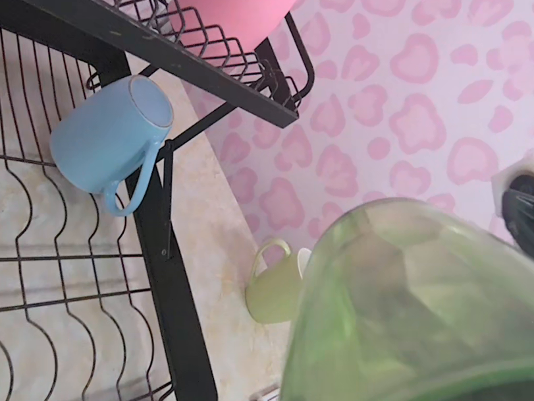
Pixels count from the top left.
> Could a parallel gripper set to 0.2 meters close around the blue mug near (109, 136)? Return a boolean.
True
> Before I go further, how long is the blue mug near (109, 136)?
12.4 centimeters.
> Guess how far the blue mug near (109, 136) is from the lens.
41.2 centimeters.
